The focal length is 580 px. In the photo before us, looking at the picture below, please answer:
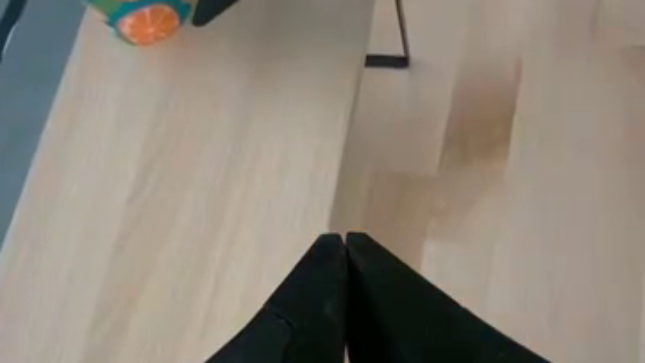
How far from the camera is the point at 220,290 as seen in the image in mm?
296

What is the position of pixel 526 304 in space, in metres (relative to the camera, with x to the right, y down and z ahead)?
(0.135, 0.082, 0.398)

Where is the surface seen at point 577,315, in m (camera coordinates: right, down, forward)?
(0.165, 0.086, 0.389)

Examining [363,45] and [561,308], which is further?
[561,308]

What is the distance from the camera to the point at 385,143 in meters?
0.458

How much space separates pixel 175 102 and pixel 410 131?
0.195 m

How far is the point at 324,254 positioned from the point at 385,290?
16 mm

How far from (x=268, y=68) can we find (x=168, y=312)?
0.146 meters

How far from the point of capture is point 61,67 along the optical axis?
1.712 metres

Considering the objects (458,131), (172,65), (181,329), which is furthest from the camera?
(458,131)

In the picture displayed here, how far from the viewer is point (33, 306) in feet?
1.044

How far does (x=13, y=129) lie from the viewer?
167.7 cm

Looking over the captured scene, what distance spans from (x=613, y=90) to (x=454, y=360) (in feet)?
1.391

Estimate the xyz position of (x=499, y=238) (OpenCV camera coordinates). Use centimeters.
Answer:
(12.3, 3.9, 41.5)

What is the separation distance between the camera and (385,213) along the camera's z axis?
440 millimetres

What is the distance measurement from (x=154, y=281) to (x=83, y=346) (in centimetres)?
5.1

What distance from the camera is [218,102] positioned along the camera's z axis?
1.091ft

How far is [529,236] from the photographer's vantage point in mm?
411

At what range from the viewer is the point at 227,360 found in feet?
0.200

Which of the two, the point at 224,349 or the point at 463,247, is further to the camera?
the point at 463,247

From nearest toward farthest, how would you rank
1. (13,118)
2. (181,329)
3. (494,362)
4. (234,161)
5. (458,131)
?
(494,362) < (181,329) < (234,161) < (458,131) < (13,118)

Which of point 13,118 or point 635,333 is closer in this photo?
point 635,333

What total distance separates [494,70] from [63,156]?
32.0cm
